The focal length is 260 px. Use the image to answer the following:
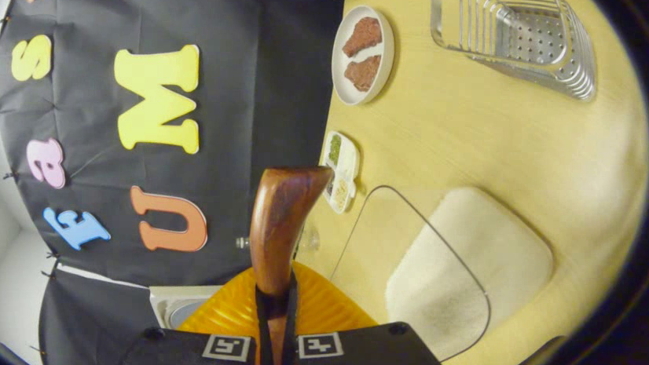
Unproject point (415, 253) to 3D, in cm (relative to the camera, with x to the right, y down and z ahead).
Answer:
(12.9, 11.1, 32.0)

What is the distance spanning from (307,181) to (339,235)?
51.7cm

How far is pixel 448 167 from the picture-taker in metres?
0.281

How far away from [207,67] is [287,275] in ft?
2.183

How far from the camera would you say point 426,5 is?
0.245 metres

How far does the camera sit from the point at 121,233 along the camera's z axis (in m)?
0.740

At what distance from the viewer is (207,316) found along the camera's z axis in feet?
0.263

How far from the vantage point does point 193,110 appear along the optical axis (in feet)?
2.028

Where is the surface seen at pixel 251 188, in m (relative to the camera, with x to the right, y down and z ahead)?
(-0.233, 0.025, 0.788)

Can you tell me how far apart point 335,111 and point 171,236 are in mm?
757

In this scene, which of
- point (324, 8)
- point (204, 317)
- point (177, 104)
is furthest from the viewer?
point (177, 104)

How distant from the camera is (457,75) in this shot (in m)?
0.241

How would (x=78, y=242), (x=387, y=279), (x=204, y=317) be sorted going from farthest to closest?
(x=78, y=242) → (x=387, y=279) → (x=204, y=317)

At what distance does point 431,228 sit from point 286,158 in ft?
1.796

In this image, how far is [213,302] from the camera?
9.2 centimetres

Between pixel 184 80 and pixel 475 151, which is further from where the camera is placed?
pixel 184 80

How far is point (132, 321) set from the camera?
2.433 feet

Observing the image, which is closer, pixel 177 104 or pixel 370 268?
pixel 370 268

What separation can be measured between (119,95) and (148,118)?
0.139 meters

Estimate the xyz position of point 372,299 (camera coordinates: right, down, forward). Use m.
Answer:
(0.100, 0.248, 0.422)

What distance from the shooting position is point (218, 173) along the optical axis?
0.739 m

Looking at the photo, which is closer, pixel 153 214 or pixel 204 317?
pixel 204 317
